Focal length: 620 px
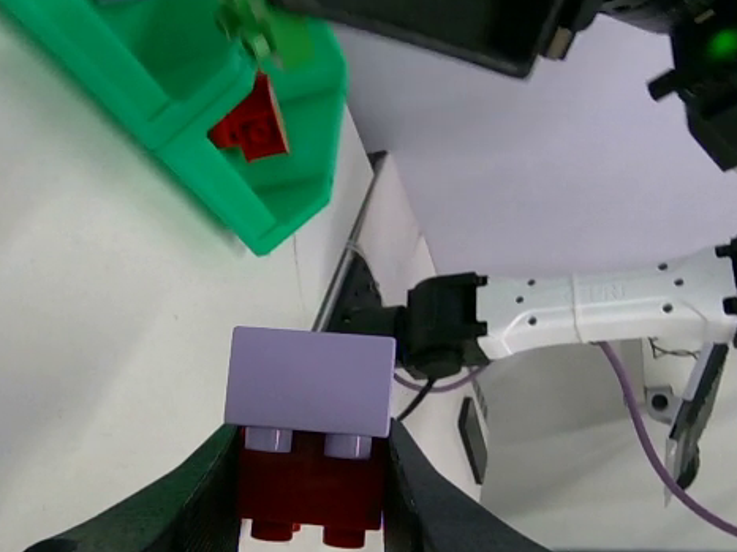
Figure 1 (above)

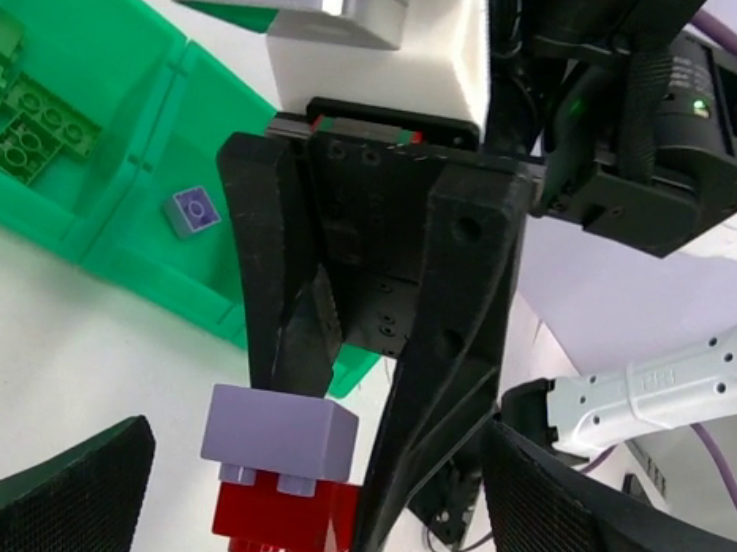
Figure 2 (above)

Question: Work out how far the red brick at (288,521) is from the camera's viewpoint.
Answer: 16.1 cm

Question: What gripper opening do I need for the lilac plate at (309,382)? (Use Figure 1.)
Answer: 1.8 cm

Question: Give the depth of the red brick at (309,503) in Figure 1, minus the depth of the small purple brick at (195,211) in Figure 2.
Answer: -36.3 cm

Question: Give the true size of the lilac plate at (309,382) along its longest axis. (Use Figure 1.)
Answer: 3.0 cm

